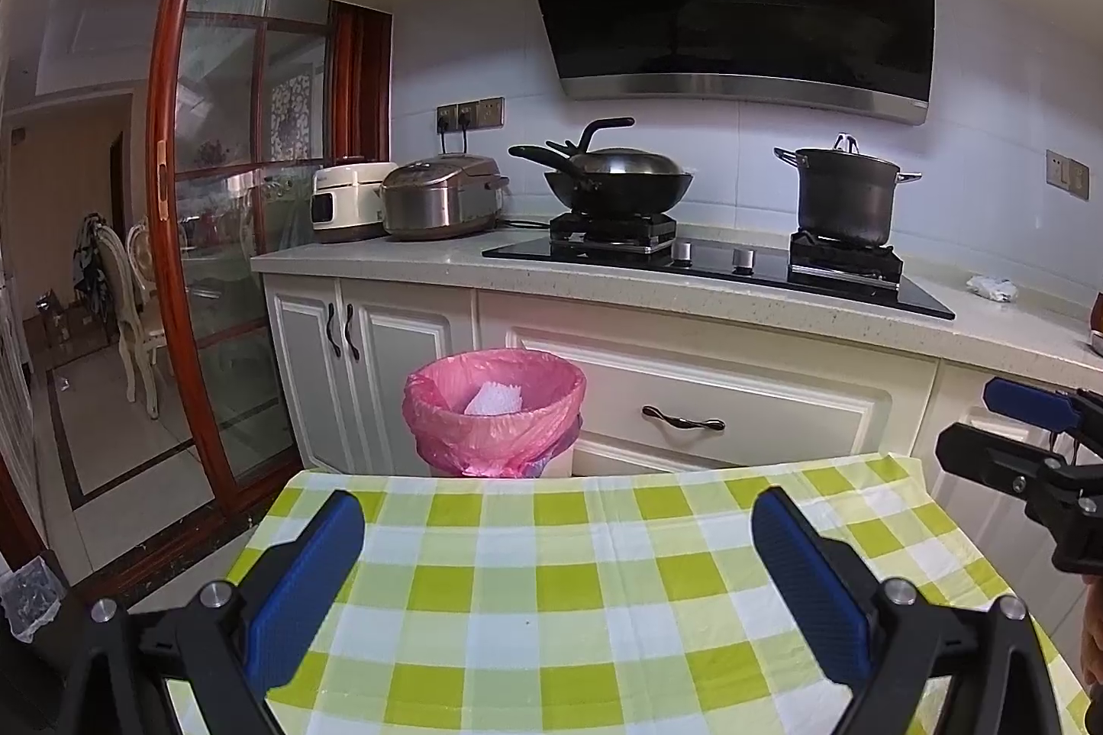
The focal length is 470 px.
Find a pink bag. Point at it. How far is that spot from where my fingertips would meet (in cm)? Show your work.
Where the fingertips would meet: pixel (557, 486), depth ≈ 13.1 cm
Pink bag: pixel (456, 444), depth ≈ 55.7 cm
Forward = object depth - fingertip depth = 55.7 - 13.1 = 42.6 cm
Right of the fingertips ≈ -12.4 cm
Down from the fingertips ≈ 6.4 cm
Straight-line distance = √(forward² + right² + down²) = √(42.6² + (-12.4)² + 6.4²) = 44.8 cm
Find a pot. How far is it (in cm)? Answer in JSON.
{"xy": [846, 189], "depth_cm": 64.7}
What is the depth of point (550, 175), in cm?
87.3
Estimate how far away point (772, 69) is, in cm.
81.0
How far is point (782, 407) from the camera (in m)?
0.62
